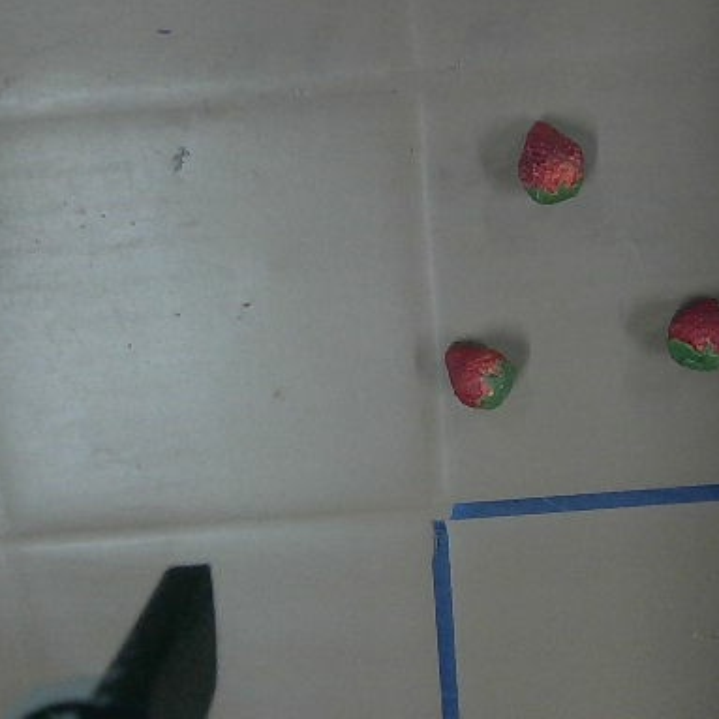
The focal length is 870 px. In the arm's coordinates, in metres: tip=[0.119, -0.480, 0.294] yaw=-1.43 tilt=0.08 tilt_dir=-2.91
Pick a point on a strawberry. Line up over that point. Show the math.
Strawberry: pixel (552, 156)
Going straight down, the gripper lands at: (432, 277)
Gap right in the picture ≈ 0.057 m
Gap up in the picture ≈ 0.063 m
Picture right, in the arm's axes = (cos(yaw), sin(yaw)) = (cos(-1.43), sin(-1.43)) = (0.140, -0.990)
Picture up, in the arm's axes = (-sin(yaw), cos(yaw)) = (0.990, 0.140)
Move = gap right × picture right + gap up × picture up = 0.057 × (0.140, -0.990) + 0.063 × (0.990, 0.140) = (0.070, -0.048) m
New position = tip + move = (0.119, -0.480) + (0.070, -0.048) = (0.189, -0.528) m
Distance to move = √(0.070² + (-0.048)²) = 0.085 m
Lined up to begin with (within 0.02 m)? 0.085 ≥ 0.02, so no
